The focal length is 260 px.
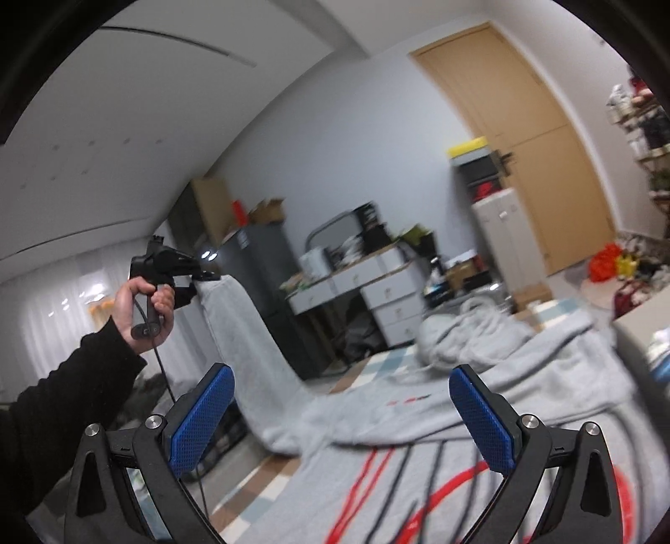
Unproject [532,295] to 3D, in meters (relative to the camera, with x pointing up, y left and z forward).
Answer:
(-0.030, -0.981, 1.093)

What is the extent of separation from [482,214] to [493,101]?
104.2 centimetres

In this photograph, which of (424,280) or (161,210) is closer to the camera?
(424,280)

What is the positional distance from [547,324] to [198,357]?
3.02 metres

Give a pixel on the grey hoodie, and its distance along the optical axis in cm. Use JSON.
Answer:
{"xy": [537, 376], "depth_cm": 30.3}

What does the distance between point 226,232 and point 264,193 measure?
0.52 m

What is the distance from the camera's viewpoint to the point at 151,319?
281 millimetres

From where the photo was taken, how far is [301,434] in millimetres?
424

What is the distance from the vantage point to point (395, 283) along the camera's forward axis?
158.0 centimetres

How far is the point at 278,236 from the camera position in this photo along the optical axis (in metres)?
2.21

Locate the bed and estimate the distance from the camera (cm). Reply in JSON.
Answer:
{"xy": [268, 477], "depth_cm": 36.6}

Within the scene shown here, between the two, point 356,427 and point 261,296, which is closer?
point 356,427

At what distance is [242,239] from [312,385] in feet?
4.14

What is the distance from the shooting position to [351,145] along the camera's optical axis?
184.3cm

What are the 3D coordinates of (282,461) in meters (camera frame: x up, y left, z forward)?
(-0.330, 0.119, 0.406)

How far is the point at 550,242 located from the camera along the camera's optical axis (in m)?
1.43

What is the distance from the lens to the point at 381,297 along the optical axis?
1.64m

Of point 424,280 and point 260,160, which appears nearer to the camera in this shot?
point 424,280

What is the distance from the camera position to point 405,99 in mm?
1555
